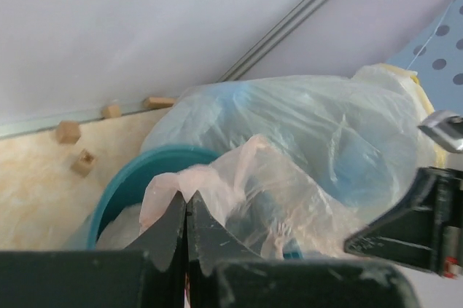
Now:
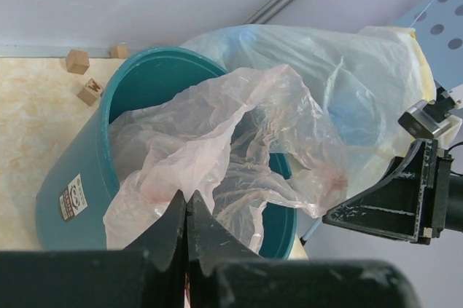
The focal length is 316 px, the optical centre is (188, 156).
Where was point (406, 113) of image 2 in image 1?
moved
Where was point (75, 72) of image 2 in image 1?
[66, 143]
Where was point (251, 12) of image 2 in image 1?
[244, 51]
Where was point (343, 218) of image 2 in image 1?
moved
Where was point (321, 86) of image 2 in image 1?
[324, 148]
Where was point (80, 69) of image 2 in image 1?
[71, 140]
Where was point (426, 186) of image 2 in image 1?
moved
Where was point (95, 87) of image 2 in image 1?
[89, 158]
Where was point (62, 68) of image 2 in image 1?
[52, 141]
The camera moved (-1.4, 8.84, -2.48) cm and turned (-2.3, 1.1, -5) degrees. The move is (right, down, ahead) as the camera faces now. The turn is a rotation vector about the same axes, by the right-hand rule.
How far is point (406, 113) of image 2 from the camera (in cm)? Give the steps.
In image 1: it moved, so can't triangulate
Estimated depth ≈ 34.3 cm
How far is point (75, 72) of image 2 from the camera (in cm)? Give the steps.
In image 1: (66, 143)
Lens distortion: small
Corrected for the turn = (66, 143) rotated by (2.3, -1.1, 5) degrees = (61, 119)
Disparity in y = 119 - 72 = 47 px
Pixels from centre = 119 - 156 = -37 px
Depth = (focal length × move down - pixels from centre × move ahead) / disparity = (316 × 8.84 - (-37) × (-2.48)) / 47 = (2793.44 - 91.76) / 47 = 2701.68 / 47 = 57.5 cm
